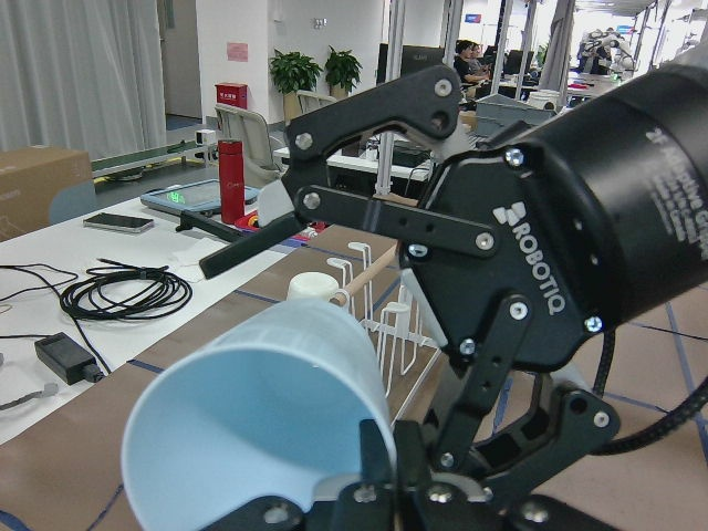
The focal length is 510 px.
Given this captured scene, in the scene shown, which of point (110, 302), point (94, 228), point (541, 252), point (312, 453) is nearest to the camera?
point (541, 252)

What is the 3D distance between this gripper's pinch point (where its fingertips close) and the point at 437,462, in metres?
0.028

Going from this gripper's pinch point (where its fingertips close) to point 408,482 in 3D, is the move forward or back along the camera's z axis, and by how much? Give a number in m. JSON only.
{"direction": "back", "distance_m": 0.037}

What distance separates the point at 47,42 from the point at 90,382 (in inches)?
141.63

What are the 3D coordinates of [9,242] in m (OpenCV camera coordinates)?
(-0.809, -0.058, 1.192)

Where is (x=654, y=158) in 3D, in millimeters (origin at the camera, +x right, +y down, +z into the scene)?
(89, -33, 153)

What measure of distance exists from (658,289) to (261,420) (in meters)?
0.147

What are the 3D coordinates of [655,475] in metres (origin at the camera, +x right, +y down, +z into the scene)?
(0.334, 0.232, 0.572)

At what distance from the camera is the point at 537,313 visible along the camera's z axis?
0.178 m

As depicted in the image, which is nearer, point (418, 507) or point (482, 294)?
point (418, 507)

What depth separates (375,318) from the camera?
84.4cm

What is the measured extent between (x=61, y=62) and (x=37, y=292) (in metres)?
3.292

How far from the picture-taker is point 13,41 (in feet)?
10.652

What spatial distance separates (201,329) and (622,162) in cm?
71.0

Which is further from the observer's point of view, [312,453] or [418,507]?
[312,453]

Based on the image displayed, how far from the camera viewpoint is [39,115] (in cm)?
350.3

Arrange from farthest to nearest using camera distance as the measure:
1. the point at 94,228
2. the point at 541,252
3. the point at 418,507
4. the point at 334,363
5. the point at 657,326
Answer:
the point at 94,228 → the point at 657,326 → the point at 541,252 → the point at 334,363 → the point at 418,507

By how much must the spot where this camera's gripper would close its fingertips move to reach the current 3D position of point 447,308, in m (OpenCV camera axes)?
(0.019, -0.043, 0.017)

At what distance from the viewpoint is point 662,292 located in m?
0.162

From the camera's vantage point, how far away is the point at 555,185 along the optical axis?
6.47 inches

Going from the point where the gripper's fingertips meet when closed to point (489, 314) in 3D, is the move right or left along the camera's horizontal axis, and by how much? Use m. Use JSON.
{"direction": "right", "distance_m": 0.033}

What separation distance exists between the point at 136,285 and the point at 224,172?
42.4 centimetres

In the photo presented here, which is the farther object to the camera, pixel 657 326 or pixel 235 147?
pixel 235 147

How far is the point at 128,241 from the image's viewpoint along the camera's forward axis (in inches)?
48.98

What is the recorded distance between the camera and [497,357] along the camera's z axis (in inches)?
6.96

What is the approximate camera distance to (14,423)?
2.225 feet

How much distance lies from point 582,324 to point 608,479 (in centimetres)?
48.1
